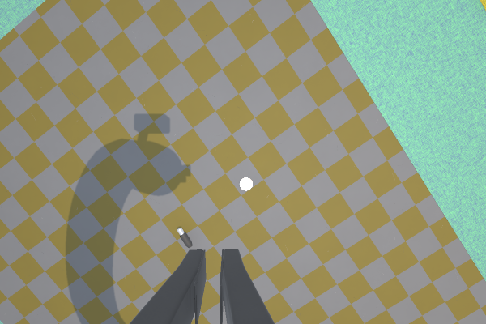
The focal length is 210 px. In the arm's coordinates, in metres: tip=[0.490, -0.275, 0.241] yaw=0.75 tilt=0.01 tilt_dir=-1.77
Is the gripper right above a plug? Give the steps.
Plug: at (185, 237)
Where the gripper would land: (224, 191)
Offset right in the image ≈ -0.078 m
Offset up in the image ≈ -0.088 m
Image right, in the arm's axes = (cos(yaw), sin(yaw)) = (cos(0.75), sin(0.75)) = (0.732, 0.682)
Image up, in the arm's axes = (-sin(yaw), cos(yaw)) = (-0.682, 0.732)
Move = offset right × image right + offset up × image up = -0.078 × (0.732, 0.682) + (-0.088) × (-0.682, 0.732) = (0.003, -0.118) m
Goal = tip + move = (0.490, -0.275) + (0.003, -0.118) = (0.493, -0.393) m
Length of the move = √(0.003² + (-0.118)²) = 0.118 m
Lined up (within 0.02 m)? 0.118 ≥ 0.02, so no
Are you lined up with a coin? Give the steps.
Coin: at (245, 184)
Where the gripper would land: (224, 191)
Offset right in the image ≈ 0.041 m
Offset up in the image ≈ 0.013 m
Image right, in the arm's axes = (cos(yaw), sin(yaw)) = (cos(0.75), sin(0.75)) = (0.732, 0.682)
Image up, in the arm's axes = (-sin(yaw), cos(yaw)) = (-0.682, 0.732)
Move = offset right × image right + offset up × image up = 0.041 × (0.732, 0.682) + 0.013 × (-0.682, 0.732) = (0.021, 0.037) m
Goal = tip + move = (0.490, -0.275) + (0.021, 0.037) = (0.511, -0.238) m
Length of the move = √(0.021² + 0.037²) = 0.043 m
Lined up (within 0.02 m)? 0.043 ≥ 0.02, so no
